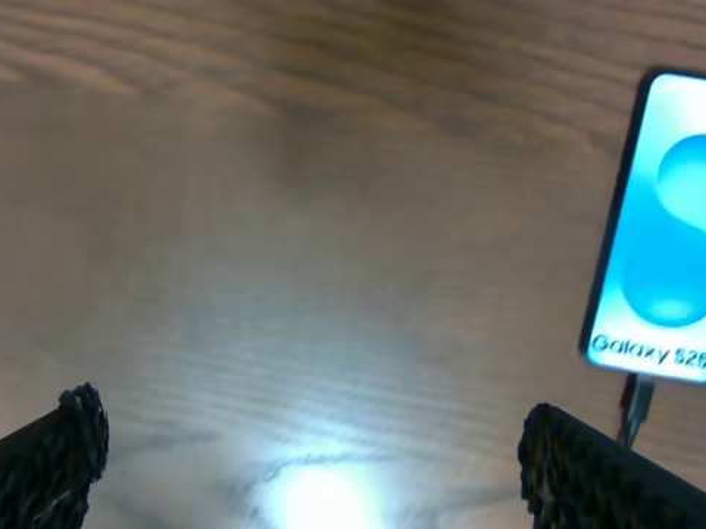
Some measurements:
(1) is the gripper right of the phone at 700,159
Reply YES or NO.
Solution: NO
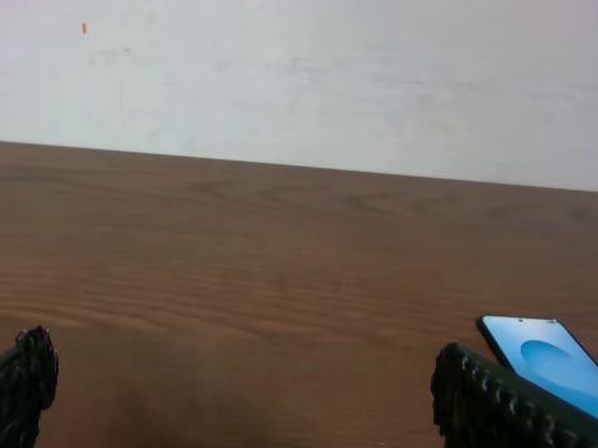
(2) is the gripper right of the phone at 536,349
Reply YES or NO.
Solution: NO
